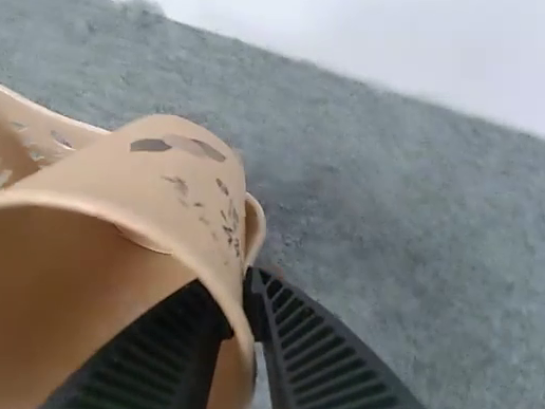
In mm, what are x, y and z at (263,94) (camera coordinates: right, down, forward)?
(-8, -97, 419)

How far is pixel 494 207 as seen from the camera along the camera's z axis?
1.339 feet

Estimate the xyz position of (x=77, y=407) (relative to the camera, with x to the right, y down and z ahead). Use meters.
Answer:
(-0.033, 0.034, 0.081)

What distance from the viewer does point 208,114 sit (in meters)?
0.403

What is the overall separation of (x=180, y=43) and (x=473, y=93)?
27.7 centimetres

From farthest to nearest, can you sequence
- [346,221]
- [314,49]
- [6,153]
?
[314,49] > [346,221] > [6,153]

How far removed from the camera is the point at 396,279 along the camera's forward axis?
14.58 inches

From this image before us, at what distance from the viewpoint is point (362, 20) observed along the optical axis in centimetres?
41.0

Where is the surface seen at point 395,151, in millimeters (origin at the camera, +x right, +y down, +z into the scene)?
(108, -47, 418)

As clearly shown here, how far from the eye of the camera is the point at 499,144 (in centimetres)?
43.6

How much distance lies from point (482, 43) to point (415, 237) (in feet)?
0.588

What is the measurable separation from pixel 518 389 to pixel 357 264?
146mm

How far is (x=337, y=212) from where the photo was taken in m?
0.385

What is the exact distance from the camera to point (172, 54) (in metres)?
0.422

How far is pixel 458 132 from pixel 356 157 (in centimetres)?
10.6

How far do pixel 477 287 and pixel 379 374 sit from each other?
322 millimetres

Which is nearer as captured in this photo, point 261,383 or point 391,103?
point 261,383

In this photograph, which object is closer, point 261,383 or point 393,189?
point 261,383

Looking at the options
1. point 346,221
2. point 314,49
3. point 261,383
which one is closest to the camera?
point 261,383

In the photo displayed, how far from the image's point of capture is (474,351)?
0.357m

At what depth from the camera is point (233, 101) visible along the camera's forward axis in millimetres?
411

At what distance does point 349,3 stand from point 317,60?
0.067 meters

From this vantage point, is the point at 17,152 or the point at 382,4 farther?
the point at 382,4
